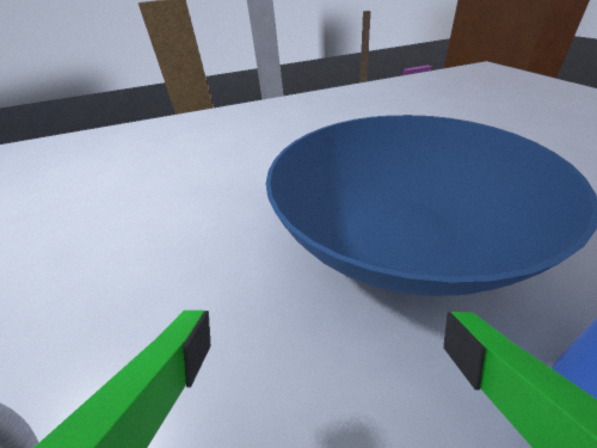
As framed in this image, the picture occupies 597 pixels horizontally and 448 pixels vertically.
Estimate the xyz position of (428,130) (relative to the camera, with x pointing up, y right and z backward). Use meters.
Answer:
(0.081, 0.113, -0.261)

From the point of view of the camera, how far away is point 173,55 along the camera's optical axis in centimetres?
213.2

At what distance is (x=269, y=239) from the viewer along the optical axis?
0.239 metres

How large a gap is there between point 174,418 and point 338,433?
7.8 centimetres

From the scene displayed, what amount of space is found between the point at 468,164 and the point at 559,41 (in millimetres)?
1369

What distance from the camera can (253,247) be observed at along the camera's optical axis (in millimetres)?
233

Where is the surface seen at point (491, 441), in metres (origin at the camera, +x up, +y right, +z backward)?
(-0.093, 0.082, -0.129)

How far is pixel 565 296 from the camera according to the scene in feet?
0.586

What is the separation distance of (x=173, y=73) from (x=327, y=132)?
7.839ft

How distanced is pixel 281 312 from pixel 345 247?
0.217 ft

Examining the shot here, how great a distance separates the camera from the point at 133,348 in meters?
0.176

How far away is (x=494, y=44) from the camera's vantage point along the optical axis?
4.139 feet

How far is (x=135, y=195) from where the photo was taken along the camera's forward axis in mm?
309

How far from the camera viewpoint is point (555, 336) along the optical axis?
161mm

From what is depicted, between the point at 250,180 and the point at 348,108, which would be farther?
the point at 348,108

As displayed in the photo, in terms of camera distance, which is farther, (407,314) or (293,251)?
(293,251)

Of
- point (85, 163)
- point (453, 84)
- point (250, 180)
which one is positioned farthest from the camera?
point (453, 84)
